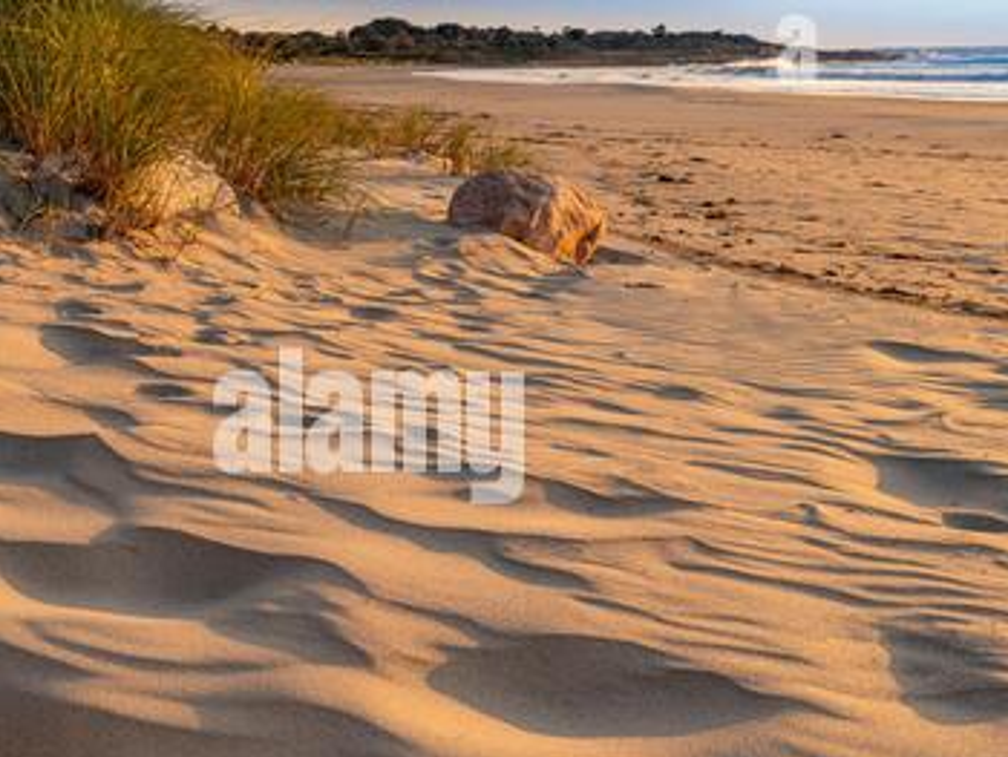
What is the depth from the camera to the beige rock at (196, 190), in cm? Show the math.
Opposite edges: (155, 200), (239, 200)
Actual span parallel to the image plane ≈ 34.4 cm
Span in pixels = 239 - 155 = 84 px
Focal length ≈ 1320 px
Depth = focal length × actual span / span in pixels = 1320 × 34.4 / 84 = 540.6 cm
